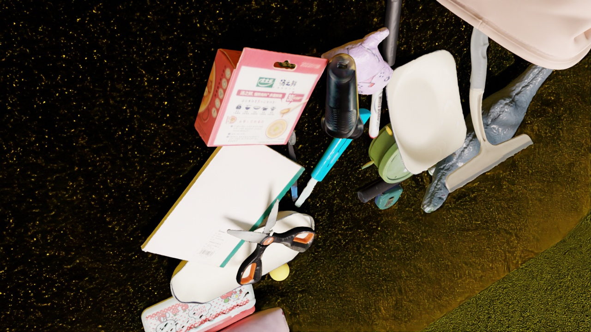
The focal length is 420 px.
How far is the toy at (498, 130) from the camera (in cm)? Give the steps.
Edge pixels: (552, 70), (422, 201)
Actual size across the view ≈ 34.6 cm
Apparent size = sqrt((552 - 422)^2 + (201 - 70)^2) = 185 px
Distance from the camera = focal length * actual size / apparent size = 420 * 34.6 / 185 = 78.6 cm
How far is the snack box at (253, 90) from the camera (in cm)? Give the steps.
Edge pixels: (195, 127), (326, 60)
Actual size across the view ≈ 16.7 cm
Apparent size = sqrt((326 - 195)^2 + (127 - 60)^2) = 147 px
Distance from the camera = focal length * actual size / apparent size = 420 * 16.7 / 147 = 47.7 cm
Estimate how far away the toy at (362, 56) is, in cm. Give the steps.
Edge pixels: (322, 58), (388, 29)
Actual size across the view ≈ 9.2 cm
Apparent size = sqrt((388 - 322)^2 + (58 - 29)^2) = 72 px
Distance from the camera = focal length * actual size / apparent size = 420 * 9.2 / 72 = 53.7 cm
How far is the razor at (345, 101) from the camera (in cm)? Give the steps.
Edge pixels: (342, 53), (342, 138)
Actual size across the view ≈ 10.8 cm
Apparent size = 138 - 53 = 85 px
Distance from the camera = focal length * actual size / apparent size = 420 * 10.8 / 85 = 53.4 cm
